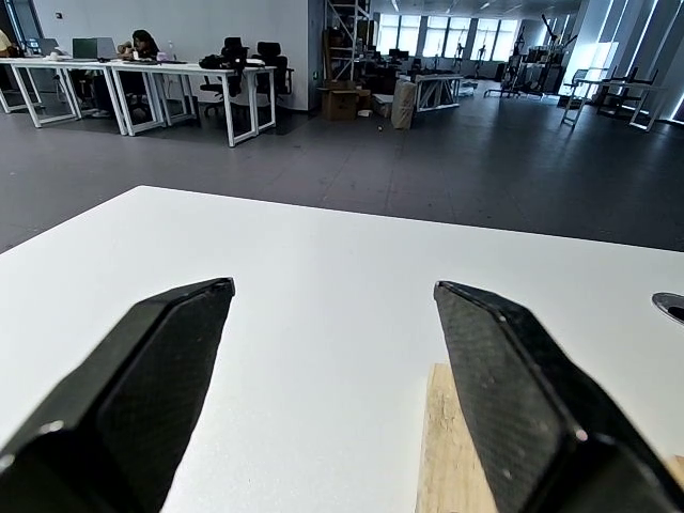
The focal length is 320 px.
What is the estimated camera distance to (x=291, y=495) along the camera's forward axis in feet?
0.545

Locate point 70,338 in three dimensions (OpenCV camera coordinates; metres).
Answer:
(-0.208, 0.049, 0.247)

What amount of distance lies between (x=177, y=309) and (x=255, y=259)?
11.14 inches

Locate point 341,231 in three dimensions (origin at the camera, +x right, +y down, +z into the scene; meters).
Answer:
(-0.002, -0.054, 0.406)

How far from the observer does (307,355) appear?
239mm

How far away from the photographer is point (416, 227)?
42.3 centimetres

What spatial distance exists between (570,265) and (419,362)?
24.4 centimetres

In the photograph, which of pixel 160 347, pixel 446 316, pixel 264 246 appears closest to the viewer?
pixel 160 347

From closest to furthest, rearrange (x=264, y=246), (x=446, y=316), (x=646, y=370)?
(x=446, y=316)
(x=646, y=370)
(x=264, y=246)

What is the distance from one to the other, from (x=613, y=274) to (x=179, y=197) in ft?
1.815

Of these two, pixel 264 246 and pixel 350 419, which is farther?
pixel 264 246

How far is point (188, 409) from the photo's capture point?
0.237 feet

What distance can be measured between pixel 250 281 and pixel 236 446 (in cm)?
15.9

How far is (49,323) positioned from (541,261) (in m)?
0.476

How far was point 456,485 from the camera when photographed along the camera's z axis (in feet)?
0.515

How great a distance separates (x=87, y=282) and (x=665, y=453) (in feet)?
1.497

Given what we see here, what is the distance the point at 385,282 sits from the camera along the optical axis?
12.67 inches

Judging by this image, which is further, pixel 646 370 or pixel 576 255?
pixel 576 255

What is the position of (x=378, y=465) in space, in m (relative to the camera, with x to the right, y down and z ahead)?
(0.020, 0.105, 0.178)

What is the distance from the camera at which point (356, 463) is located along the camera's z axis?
7.05 inches

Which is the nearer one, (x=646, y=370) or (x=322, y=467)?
(x=322, y=467)

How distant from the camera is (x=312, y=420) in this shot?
0.198 meters

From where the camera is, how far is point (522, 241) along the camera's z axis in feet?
1.329
